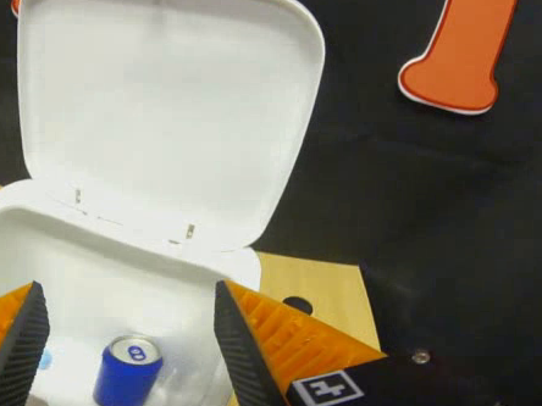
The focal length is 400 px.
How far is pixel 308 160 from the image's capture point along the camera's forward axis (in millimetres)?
528

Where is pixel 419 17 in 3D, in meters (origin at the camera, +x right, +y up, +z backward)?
(0.190, 0.216, -0.383)

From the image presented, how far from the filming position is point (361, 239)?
646 millimetres

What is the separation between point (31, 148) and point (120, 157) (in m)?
0.073

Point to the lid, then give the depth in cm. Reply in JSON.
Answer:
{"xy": [170, 106], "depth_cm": 22.3}

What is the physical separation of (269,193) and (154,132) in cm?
8.6

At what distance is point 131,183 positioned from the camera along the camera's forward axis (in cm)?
25.4

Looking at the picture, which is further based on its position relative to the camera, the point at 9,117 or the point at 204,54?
the point at 9,117

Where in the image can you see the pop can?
[127, 372]

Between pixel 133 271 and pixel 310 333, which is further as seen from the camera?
pixel 133 271

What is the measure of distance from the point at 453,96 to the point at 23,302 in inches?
19.86

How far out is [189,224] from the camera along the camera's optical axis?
0.875 ft

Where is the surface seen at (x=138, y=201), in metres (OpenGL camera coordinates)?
(-0.091, 0.000, -0.261)

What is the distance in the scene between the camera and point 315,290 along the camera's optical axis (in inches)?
24.74

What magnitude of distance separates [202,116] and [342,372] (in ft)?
0.603

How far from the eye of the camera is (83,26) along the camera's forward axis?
18.9 centimetres

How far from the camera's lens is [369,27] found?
39.3cm

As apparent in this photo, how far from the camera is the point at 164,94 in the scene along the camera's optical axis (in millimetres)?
218
